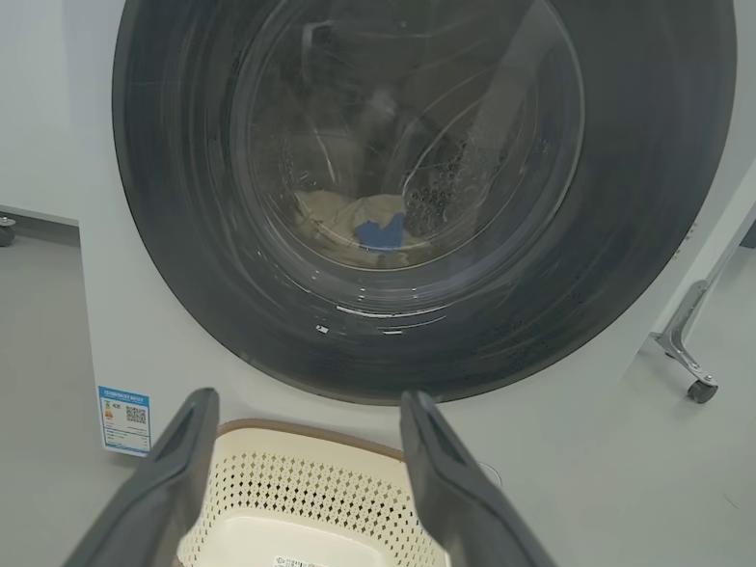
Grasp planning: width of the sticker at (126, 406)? 6.4 cm
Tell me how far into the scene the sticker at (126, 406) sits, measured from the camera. 60.0 cm
